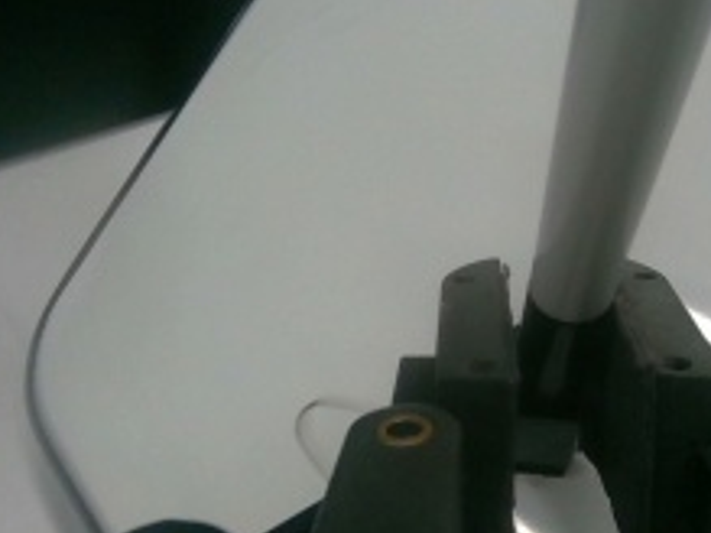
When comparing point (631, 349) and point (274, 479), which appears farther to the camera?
point (274, 479)

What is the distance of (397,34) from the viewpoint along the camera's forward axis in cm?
17.4

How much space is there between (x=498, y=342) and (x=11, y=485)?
200mm

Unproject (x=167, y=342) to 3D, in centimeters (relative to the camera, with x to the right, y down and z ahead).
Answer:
(-4.6, 1.9, 18.8)

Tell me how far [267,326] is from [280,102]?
0.063m

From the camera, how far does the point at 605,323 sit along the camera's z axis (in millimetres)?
87

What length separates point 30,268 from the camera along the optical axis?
32.8 cm

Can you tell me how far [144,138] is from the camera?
0.424m

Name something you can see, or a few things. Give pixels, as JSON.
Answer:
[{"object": "grey marker", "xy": [634, 102]}]

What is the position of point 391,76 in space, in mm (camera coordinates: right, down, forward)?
(9, -45, 170)

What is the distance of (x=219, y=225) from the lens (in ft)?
0.631

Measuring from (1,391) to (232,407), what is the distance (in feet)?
0.454

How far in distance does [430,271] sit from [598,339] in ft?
0.192

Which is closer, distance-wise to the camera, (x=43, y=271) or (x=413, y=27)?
(x=413, y=27)

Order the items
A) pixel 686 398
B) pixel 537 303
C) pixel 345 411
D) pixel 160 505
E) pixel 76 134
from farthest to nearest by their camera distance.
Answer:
1. pixel 76 134
2. pixel 160 505
3. pixel 345 411
4. pixel 537 303
5. pixel 686 398

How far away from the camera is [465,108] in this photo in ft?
0.499

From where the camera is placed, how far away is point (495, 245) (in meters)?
0.135

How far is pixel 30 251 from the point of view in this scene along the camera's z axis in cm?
33.8
